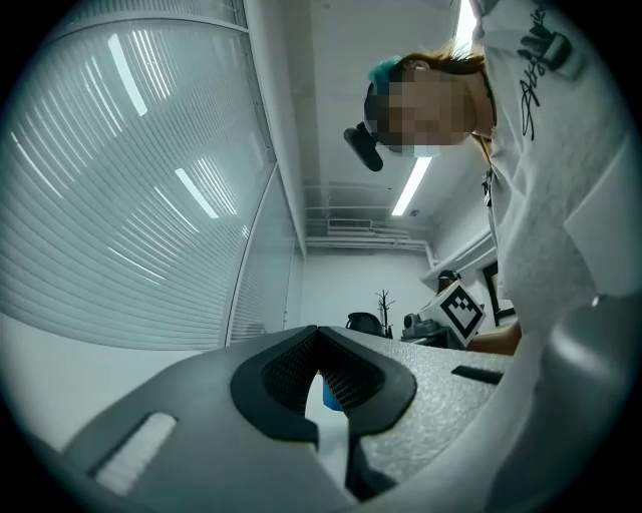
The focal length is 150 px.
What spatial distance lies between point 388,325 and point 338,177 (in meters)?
3.166

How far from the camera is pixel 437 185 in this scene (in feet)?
7.932

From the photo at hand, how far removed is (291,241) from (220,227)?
5.067ft

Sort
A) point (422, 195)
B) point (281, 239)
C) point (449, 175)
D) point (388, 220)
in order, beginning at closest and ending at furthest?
point (281, 239), point (449, 175), point (422, 195), point (388, 220)

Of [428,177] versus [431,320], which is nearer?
[431,320]

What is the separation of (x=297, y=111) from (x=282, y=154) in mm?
1062

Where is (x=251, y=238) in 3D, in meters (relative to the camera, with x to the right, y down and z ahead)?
(-0.434, -0.070, 0.933)

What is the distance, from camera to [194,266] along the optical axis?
0.493 metres

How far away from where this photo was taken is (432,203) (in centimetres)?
283.5

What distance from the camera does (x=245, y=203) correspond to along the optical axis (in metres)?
0.882

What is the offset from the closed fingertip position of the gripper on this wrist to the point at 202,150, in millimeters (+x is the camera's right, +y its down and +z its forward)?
(-489, -466, 356)

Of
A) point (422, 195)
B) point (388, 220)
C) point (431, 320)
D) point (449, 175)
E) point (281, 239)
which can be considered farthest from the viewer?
point (388, 220)

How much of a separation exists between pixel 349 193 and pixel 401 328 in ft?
10.060

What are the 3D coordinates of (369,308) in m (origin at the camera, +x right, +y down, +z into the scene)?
(1.112, 1.259, 3.012)

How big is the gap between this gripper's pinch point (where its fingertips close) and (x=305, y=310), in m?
3.185

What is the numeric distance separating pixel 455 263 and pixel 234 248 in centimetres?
348.1

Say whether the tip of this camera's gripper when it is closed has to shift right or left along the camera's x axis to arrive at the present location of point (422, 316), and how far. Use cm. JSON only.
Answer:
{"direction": "right", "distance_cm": 14.0}

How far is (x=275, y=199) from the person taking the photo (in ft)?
4.733

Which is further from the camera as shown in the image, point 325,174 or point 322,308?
point 322,308

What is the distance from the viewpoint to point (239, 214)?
822 millimetres

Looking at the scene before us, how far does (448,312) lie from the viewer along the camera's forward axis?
0.133m

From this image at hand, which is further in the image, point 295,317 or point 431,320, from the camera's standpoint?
point 295,317

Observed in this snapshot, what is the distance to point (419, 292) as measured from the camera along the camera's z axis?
3.093 meters

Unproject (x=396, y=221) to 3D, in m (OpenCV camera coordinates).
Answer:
(1.980, -0.699, 3.492)

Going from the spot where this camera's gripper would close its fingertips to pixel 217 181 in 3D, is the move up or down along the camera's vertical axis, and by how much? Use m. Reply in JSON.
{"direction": "up", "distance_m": 0.375}

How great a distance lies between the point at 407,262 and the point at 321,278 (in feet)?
7.393

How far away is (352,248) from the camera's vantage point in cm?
383.8
